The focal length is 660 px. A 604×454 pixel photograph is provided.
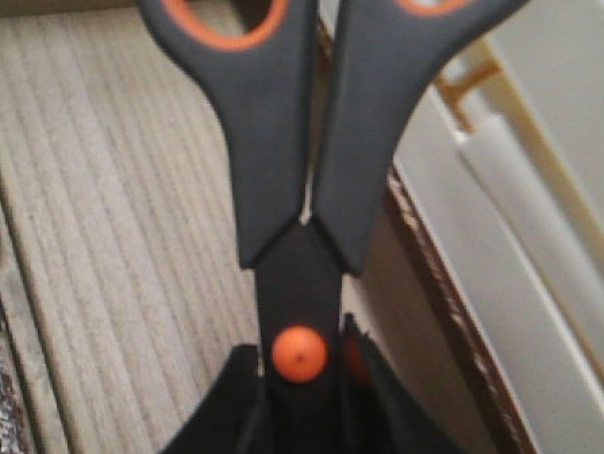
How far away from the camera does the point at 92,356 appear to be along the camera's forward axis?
266 mm

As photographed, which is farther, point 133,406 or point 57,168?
point 57,168

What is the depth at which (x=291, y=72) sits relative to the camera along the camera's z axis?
0.102m

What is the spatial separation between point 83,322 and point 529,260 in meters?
0.172

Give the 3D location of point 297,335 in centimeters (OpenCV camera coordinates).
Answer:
(-0.1, 1.7, 10.6)

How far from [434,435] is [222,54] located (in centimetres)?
6.2

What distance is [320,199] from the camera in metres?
0.105

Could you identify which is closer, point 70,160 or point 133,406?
point 133,406

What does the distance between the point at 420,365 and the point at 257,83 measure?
246 mm

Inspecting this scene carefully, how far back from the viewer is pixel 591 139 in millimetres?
186

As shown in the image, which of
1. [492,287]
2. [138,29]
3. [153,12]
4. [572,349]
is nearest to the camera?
[153,12]

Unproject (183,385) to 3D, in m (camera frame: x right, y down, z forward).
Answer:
(-0.049, 0.065, 0.276)

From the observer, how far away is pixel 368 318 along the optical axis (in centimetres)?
32.3

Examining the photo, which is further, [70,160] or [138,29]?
[138,29]

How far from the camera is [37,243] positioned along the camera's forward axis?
10.85 inches

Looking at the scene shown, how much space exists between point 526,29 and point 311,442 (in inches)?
5.68

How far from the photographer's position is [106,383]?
0.865ft

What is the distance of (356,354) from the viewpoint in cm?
10.7

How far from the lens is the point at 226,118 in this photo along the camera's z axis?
0.103m

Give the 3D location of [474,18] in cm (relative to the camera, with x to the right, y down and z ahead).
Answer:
(2.5, -3.0, 9.6)

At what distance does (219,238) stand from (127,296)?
2.01 inches

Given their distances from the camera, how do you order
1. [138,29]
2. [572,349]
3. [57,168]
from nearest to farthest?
[572,349]
[57,168]
[138,29]

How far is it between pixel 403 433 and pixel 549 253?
136mm
